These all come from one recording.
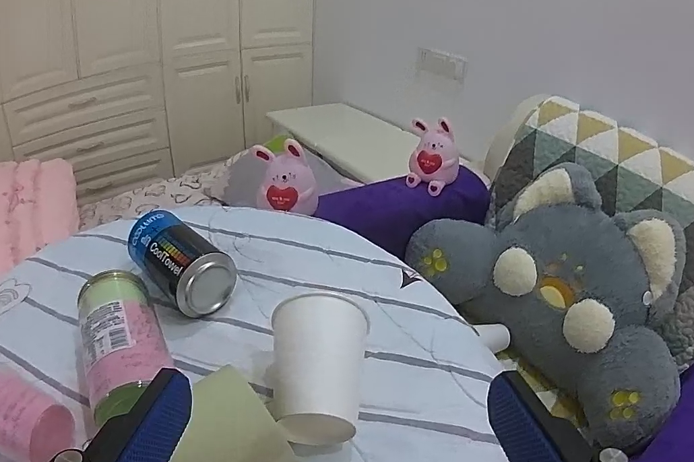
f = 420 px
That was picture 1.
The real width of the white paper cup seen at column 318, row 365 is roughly 6 centimeters.
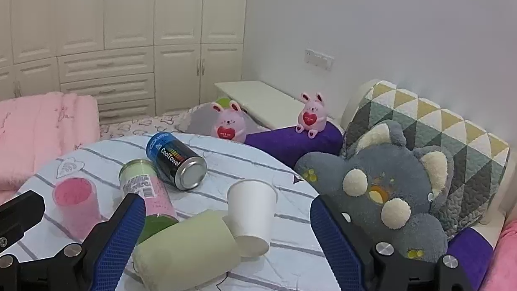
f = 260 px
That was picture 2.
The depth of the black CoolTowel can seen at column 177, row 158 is 41 centimeters.
